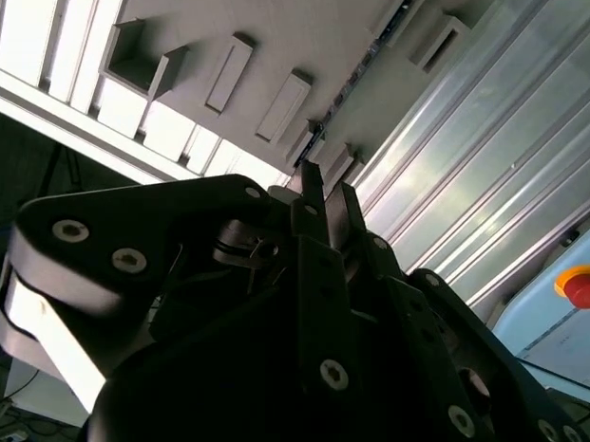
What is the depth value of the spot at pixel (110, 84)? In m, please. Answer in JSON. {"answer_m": 0.290}
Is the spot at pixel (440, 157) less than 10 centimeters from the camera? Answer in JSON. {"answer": false}
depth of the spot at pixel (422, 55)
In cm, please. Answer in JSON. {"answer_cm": 24.5}
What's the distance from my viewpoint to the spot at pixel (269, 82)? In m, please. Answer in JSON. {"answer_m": 0.276}
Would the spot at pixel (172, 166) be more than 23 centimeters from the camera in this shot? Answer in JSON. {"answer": true}
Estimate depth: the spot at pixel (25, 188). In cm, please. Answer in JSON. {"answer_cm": 128.2}
